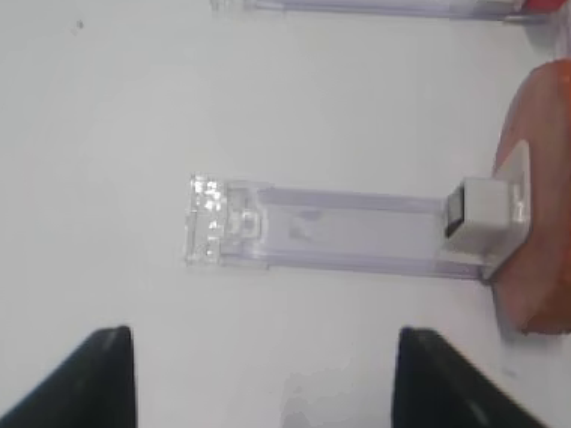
The distance between the lens and pixel <154, 50> is 13.6 inches.
Seen from the camera, pixel <320, 217> lies at a depth of 12.6 inches.
A straight line from pixel <320, 217> to pixel <371, 383> would be 2.8 inches long.
By my estimate, pixel <178, 275> is 12.2 inches from the camera.
Pixel <371, 383> lies at roughly 11.7 inches from the camera.
The distance between the lens and pixel <355, 407> is 11.6 inches.
